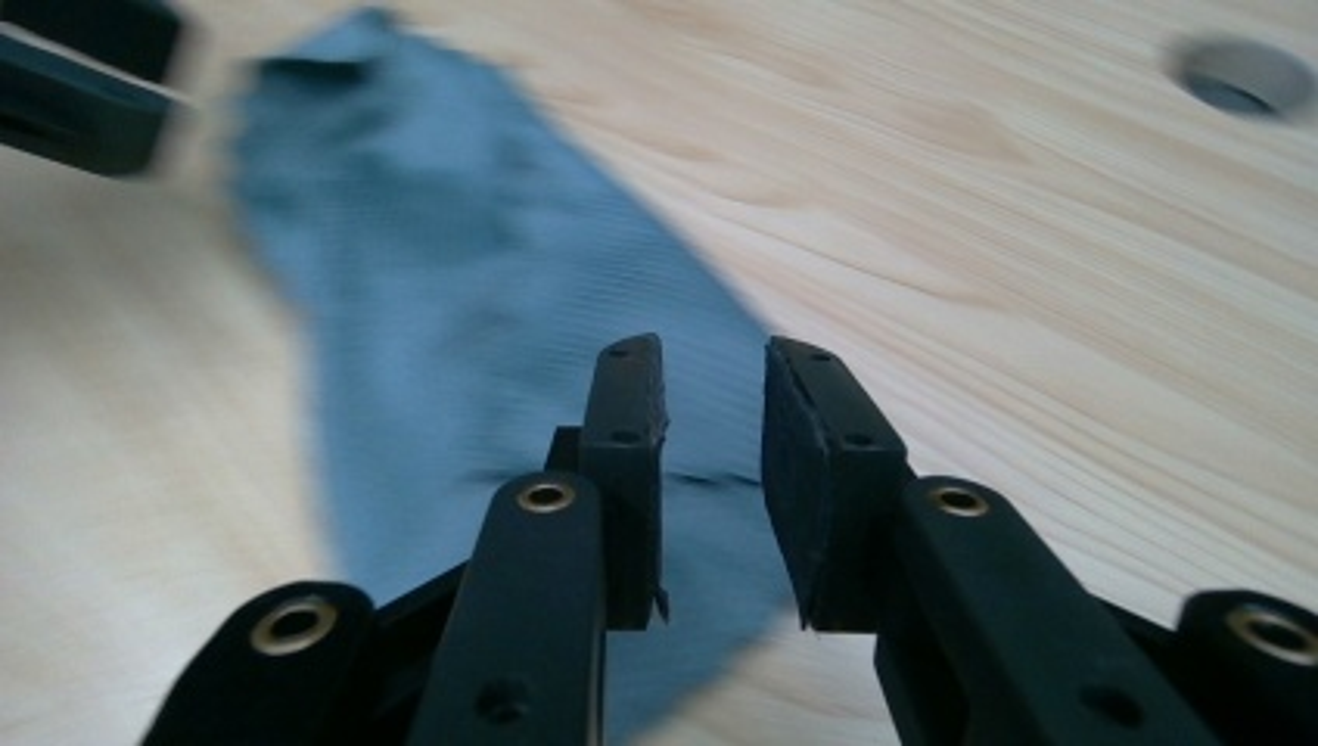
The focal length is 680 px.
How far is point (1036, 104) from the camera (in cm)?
23.1
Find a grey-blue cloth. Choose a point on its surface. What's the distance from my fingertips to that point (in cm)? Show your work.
Where the fingertips would meet: at (711, 412), depth ≈ 11.2 cm
Grey-blue cloth: at (464, 256), depth ≈ 19.7 cm
Forward = object depth − fingertip depth = 19.7 − 11.2 = 8.5 cm
Right of the fingertips ≈ -6.5 cm
Down from the fingertips ≈ -4.0 cm
Straight-line distance = √(forward² + right² + down²) = √(8.5² + (-6.5)² + (-4.0)²) = 11.4 cm
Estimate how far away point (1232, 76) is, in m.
0.24
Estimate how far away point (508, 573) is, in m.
0.06
